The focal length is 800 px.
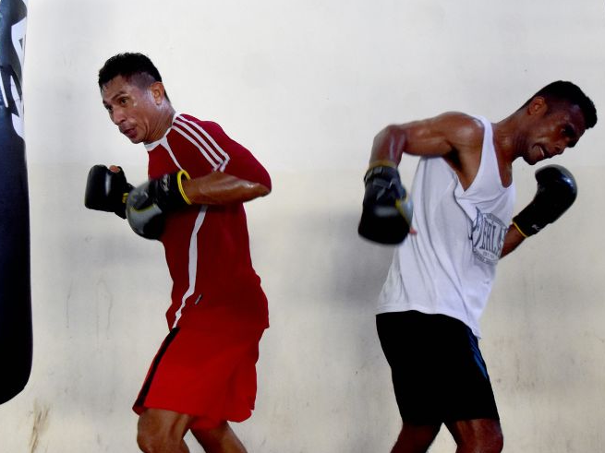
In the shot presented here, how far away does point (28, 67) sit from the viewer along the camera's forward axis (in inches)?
108

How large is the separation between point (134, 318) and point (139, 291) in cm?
9

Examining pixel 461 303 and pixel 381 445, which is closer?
pixel 461 303

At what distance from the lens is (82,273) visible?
8.93 feet

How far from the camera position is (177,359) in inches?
75.1

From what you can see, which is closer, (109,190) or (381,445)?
(109,190)

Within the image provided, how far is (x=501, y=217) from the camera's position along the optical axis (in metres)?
2.07

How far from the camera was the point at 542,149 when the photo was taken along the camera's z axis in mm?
2055

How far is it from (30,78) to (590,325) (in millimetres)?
2140

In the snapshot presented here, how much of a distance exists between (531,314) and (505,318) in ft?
0.31

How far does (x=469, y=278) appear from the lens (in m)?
2.02

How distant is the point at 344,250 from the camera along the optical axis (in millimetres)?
2791

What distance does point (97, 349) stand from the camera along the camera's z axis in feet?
8.88

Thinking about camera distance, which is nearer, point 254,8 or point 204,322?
point 204,322

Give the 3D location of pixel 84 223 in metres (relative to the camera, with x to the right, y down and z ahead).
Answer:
(-0.75, -0.01, 2.74)

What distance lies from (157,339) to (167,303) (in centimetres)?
12

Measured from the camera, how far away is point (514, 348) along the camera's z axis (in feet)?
9.28

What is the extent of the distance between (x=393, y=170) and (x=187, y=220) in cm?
59

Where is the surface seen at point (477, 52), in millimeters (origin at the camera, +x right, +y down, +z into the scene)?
(633, -633, 2886)

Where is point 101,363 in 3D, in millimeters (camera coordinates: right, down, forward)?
(-671, 457, 2703)

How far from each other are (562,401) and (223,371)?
143cm
